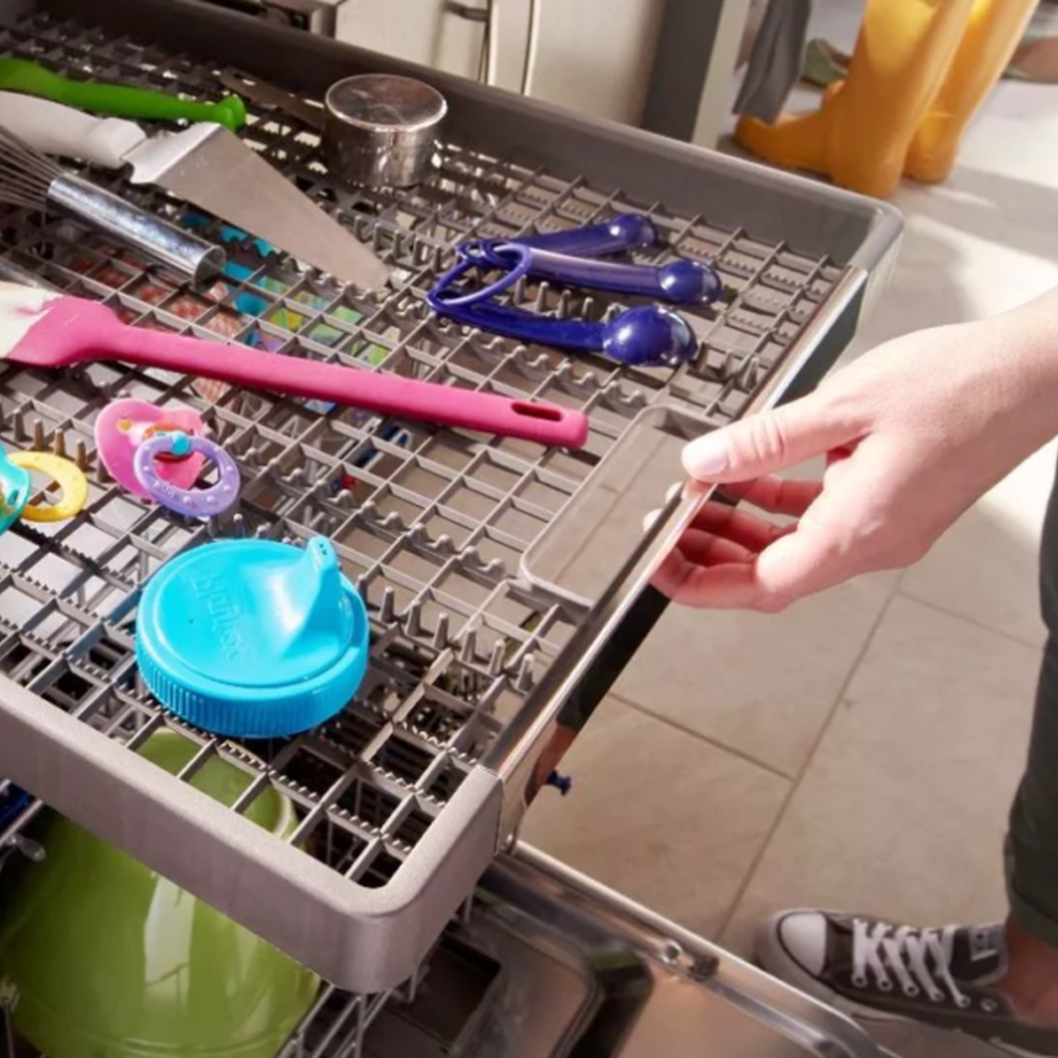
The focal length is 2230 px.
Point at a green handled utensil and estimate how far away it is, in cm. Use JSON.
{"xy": [104, 93], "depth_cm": 98.2}
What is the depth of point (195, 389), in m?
0.866
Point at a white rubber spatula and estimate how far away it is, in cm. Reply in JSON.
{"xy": [236, 364], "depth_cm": 84.3}
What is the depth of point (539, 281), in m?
0.919
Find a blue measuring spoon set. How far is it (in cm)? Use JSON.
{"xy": [586, 273], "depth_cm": 91.4}
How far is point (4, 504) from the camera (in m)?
0.794
